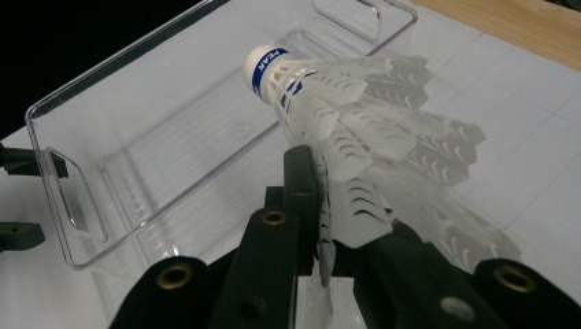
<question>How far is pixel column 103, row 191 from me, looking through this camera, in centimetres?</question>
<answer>27 cm</answer>
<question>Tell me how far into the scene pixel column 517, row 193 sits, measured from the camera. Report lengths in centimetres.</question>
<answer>20 cm</answer>
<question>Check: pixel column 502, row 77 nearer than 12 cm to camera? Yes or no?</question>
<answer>no</answer>
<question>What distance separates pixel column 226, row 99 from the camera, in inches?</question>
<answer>12 in</answer>
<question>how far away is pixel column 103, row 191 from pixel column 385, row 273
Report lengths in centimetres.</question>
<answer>28 cm</answer>
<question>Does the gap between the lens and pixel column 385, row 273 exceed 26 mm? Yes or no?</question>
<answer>yes</answer>
